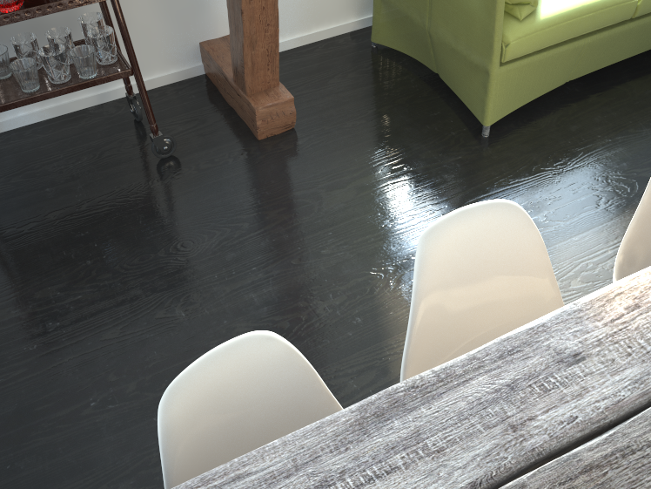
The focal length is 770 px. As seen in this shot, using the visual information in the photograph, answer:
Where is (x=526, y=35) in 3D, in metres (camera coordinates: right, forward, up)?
(0.75, 2.88, 0.78)

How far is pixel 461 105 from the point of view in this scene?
10.7 feet

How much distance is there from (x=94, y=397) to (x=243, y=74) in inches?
55.7

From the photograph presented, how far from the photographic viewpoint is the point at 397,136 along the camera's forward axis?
3122 mm

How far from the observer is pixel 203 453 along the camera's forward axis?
4.36ft

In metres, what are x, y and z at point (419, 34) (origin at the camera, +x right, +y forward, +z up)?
(0.40, 3.31, 0.90)

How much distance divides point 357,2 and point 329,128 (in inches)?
34.5

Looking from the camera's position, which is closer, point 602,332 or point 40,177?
point 602,332

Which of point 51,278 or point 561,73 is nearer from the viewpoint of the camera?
point 51,278

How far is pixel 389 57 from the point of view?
3.59m

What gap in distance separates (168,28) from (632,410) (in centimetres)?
269

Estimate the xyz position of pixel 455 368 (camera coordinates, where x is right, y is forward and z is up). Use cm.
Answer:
(22, 129, -21)

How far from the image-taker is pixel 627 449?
3.84 feet

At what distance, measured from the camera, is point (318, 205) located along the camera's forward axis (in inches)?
111

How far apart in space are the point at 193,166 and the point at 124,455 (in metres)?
1.28

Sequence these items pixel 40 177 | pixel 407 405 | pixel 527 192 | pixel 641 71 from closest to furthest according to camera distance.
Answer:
pixel 407 405
pixel 527 192
pixel 40 177
pixel 641 71

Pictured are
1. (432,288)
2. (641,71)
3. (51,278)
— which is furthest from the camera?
(641,71)

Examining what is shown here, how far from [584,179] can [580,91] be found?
610 millimetres

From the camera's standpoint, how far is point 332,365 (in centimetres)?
229

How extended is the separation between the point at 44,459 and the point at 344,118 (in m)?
1.80

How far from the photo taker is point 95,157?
10.2ft

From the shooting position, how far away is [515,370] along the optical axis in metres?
1.28

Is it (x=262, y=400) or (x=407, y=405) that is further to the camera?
(x=262, y=400)
